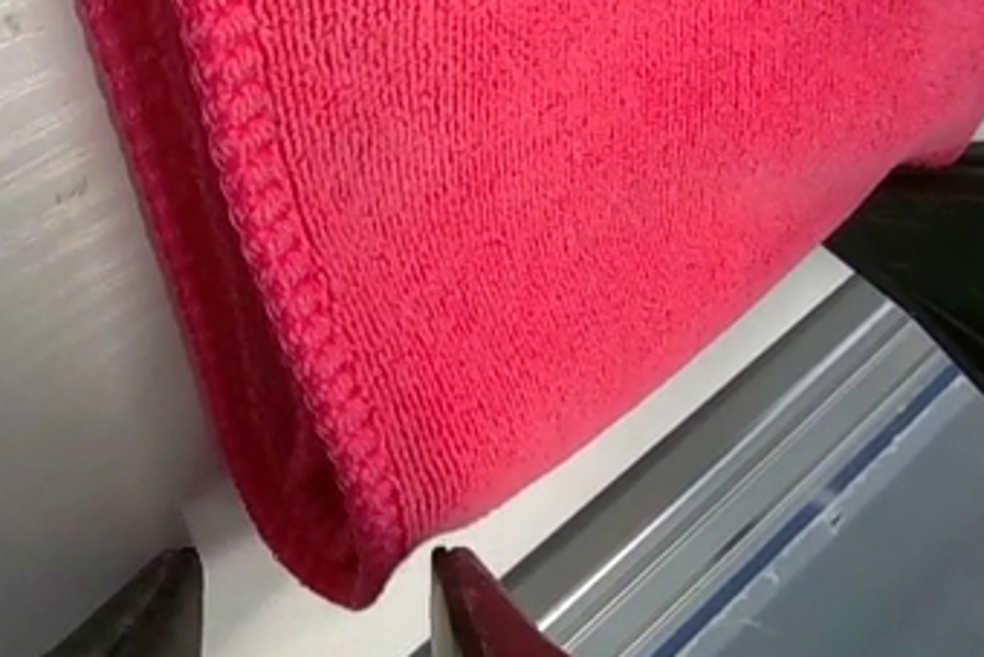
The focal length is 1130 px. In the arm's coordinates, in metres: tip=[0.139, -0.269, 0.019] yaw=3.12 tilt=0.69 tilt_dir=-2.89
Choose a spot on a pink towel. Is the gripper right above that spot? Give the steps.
Pink towel: pixel (519, 1)
Where the gripper would land: (318, 560)
Offset right in the image ≈ 0.034 m
Offset up in the image ≈ 0.066 m
Image right, in the arm's axes = (cos(yaw), sin(yaw)) = (cos(3.12), sin(3.12)) = (-1.000, 0.022)
Image up, in the arm's axes = (-sin(yaw), cos(yaw)) = (-0.022, -1.000)
Move = offset right · image right + offset up · image up = 0.034 · (-1.000, 0.022) + 0.066 · (-0.022, -1.000) = (-0.035, -0.065) m
Target = tip + move = (0.139, -0.269) + (-0.035, -0.065) = (0.104, -0.334) m
Distance to move = √((-0.035)² + (-0.065)²) = 0.074 m
Lined up (within 0.02 m)? 0.074 ≥ 0.02, so no
